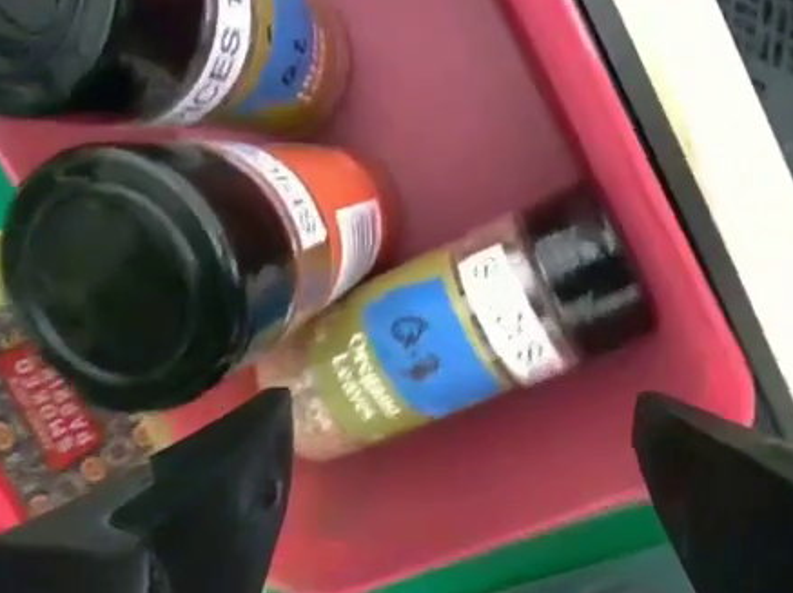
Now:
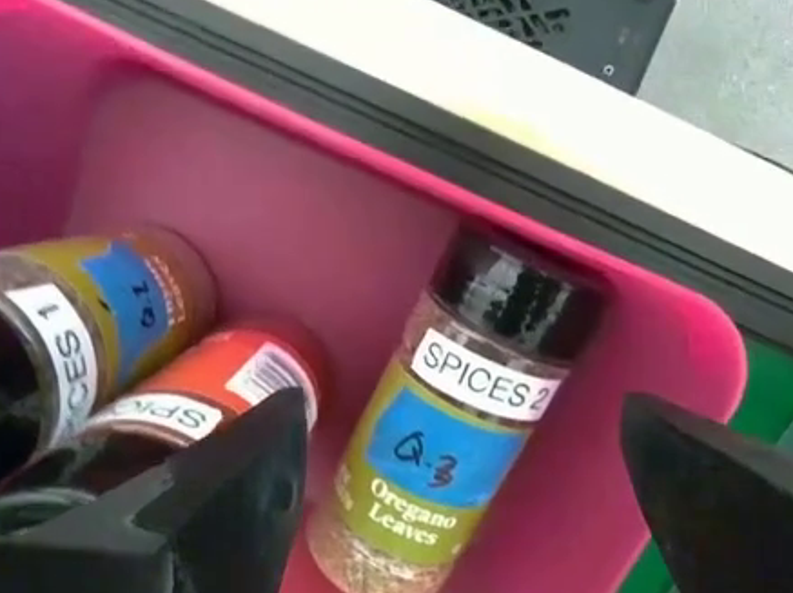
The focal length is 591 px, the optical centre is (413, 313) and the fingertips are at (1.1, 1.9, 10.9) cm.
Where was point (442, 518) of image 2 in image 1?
[389, 403]
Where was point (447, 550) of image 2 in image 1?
[370, 432]
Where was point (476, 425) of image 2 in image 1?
[475, 349]
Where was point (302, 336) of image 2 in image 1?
[393, 200]
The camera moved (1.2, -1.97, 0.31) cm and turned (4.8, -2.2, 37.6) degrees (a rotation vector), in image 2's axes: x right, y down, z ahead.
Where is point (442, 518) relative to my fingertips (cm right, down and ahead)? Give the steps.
Same point in image 1: (389, 403)
Lens distortion: small
With the camera's turn undone = (389, 403) rotated by (-4.8, 2.2, -37.6) degrees = (487, 440)
Shift in y = 440 - 518 = -78 px
Pixels from centre = 440 - 313 = 127 px
Depth = (focal length * move down - pixels from centre * move ahead) / shift = (591 * (-1.97) - 127 * 0.31) / (-78) = (-1164.27 - 39.37) / (-78) = -1203.64 / (-78) = 15.4 cm
Right of the camera = (x - centre x) * depth / focal length = (442 - 413) * 15.4 / 591 = 0.8 cm
Down from the camera = (y - centre y) * depth / focal length = (518 - 313) * 15.4 / 591 = 5.3 cm
Offset = (right, down, depth) - fingertips = (0.8, 5.3, 15.4) - (1.1, 1.9, 10.9) = (-0.3, 3.4, 4.5) cm
Would closing now pinch that exact spot? no
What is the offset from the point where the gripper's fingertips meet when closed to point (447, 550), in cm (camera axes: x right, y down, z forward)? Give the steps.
Same point in image 1: (370, 432)
Lens distortion: small
With the camera's turn undone = (370, 432) rotated by (-4.8, 2.2, -37.6) degrees = (490, 475)
Shift in y = 475 - 550 = -75 px
Pixels from centre = 475 - 313 = 162 px
Depth = (focal length * move down - pixels from centre * move ahead) / shift = (591 * (-1.97) - 162 * 0.31) / (-75) = (-1164.27 - 50.22) / (-75) = -1214.49 / (-75) = 16.2 cm
Right of the camera = (x - centre x) * depth / focal length = (447 - 413) * 16.2 / 591 = 0.9 cm
Down from the camera = (y - centre y) * depth / focal length = (550 - 313) * 16.2 / 591 = 6.5 cm
Offset = (right, down, depth) - fingertips = (0.9, 6.5, 16.2) - (1.1, 1.9, 10.9) = (-0.2, 4.6, 5.3) cm
Would closing now pinch that exact spot? no
